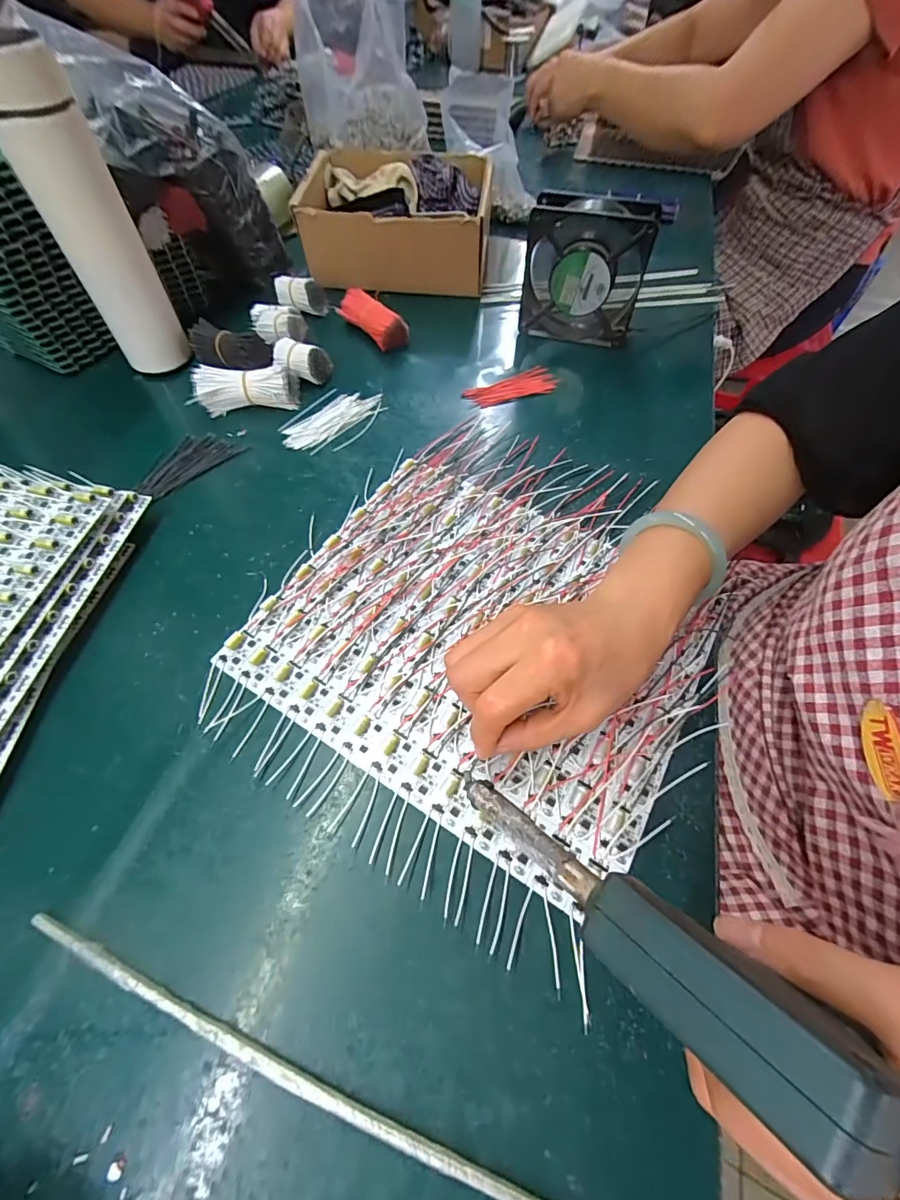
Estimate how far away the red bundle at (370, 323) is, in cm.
51.4
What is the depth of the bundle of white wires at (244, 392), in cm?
45.0
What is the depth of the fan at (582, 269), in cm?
48.3
